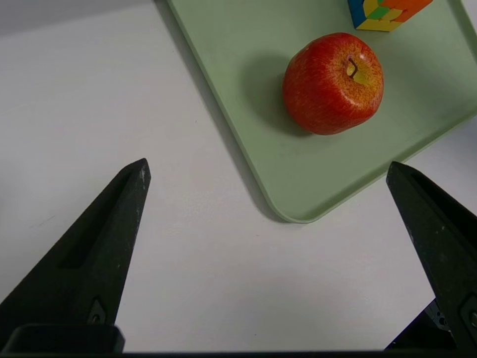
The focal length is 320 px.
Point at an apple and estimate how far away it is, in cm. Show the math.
Pixel: (332, 80)
Edge pixels: (285, 102), (380, 64)
Size in pixels = sqrt((380 - 285)^2 + (102 - 64)^2) = 102 px
True size ≈ 8.1 cm
Distance = focal length * true size / size in pixels = 320 * 8.1 / 102 = 25.4 cm
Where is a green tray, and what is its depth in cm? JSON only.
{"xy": [246, 35], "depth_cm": 29.2}
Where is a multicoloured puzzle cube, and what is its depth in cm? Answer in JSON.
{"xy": [378, 15], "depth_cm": 32.6}
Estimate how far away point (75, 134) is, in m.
0.226
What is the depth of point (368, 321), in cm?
29.2
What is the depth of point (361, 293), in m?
0.294
